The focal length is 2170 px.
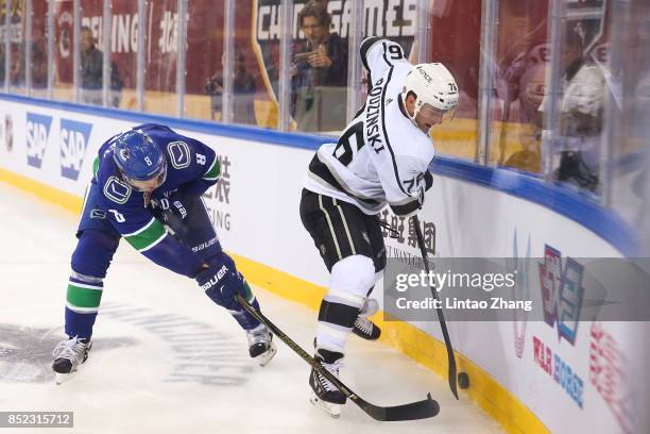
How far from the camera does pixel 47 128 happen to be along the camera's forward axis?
61.1 feet

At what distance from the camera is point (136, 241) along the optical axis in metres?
7.45

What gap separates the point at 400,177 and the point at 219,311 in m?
3.40

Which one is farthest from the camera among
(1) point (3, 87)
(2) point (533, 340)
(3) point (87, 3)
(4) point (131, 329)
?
(1) point (3, 87)

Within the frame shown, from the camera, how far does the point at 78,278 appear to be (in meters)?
8.02

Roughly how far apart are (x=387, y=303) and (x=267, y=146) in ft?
8.20

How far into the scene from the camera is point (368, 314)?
28.7 feet

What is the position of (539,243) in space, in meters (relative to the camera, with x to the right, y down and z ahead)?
(0.67, 0.08, 6.82)

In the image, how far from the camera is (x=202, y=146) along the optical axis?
8187 mm

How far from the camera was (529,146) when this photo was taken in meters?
7.48

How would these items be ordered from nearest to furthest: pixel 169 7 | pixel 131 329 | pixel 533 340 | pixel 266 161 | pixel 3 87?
pixel 533 340, pixel 131 329, pixel 266 161, pixel 169 7, pixel 3 87

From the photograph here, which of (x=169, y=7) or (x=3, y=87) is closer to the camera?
(x=169, y=7)

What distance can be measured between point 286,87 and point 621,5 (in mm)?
7038

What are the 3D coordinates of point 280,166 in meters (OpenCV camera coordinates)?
(-0.24, -0.27, 11.56)

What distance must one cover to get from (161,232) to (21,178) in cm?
1265

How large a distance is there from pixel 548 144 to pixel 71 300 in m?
2.11

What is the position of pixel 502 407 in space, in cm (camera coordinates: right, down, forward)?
(60, 64, 730)

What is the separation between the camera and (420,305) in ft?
29.5

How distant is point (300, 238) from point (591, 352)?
5517 millimetres

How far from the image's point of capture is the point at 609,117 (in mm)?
5336

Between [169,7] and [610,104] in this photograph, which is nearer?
[610,104]

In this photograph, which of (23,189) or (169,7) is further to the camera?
(23,189)

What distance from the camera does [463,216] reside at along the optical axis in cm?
826
